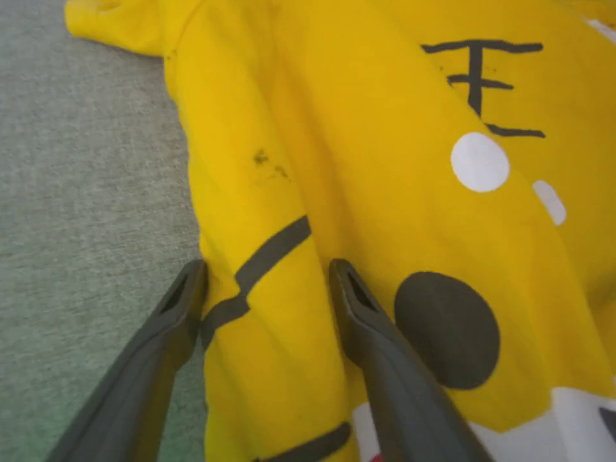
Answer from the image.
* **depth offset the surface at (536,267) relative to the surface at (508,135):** -3 centimetres
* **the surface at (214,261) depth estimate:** 9 centimetres
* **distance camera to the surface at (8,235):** 9 centimetres
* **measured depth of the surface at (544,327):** 10 centimetres
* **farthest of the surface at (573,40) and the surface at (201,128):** The surface at (573,40)
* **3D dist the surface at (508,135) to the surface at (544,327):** 7 centimetres
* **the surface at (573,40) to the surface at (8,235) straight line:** 23 centimetres
